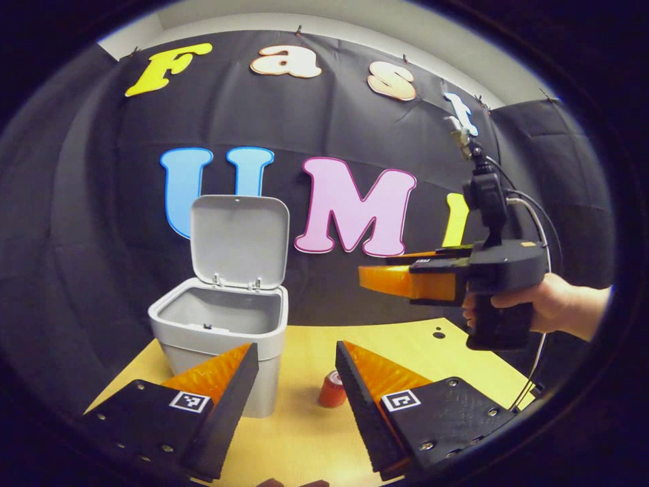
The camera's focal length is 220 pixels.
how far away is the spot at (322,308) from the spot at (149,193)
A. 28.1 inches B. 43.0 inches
A.
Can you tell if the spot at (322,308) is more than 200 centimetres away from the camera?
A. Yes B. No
B.
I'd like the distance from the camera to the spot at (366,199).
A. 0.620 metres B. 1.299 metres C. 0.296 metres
A.
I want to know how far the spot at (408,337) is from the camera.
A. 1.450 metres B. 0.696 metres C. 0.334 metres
B.
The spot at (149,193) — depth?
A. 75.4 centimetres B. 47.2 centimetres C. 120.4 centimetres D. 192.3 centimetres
B.
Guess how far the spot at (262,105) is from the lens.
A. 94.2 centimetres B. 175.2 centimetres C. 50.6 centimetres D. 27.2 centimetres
C.
